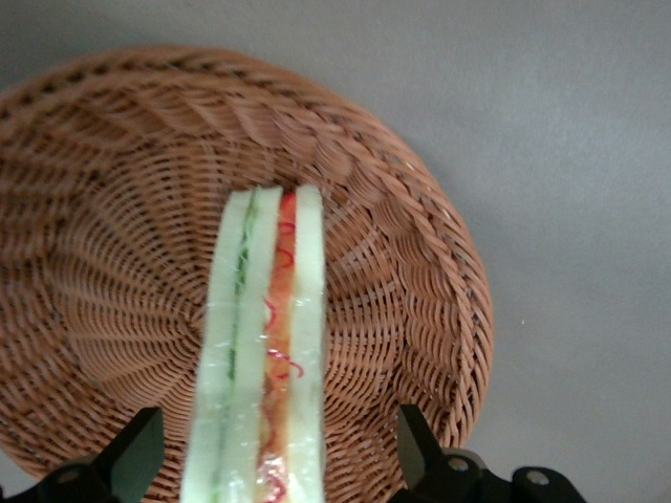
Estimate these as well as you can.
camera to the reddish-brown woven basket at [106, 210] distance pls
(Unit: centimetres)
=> 22.5cm.
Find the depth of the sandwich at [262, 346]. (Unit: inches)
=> 6.5in.
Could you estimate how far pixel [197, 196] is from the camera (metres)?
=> 0.216m.
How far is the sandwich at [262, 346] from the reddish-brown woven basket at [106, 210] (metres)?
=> 0.131m.
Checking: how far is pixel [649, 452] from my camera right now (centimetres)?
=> 28.1cm.
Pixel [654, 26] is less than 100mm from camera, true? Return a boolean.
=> False
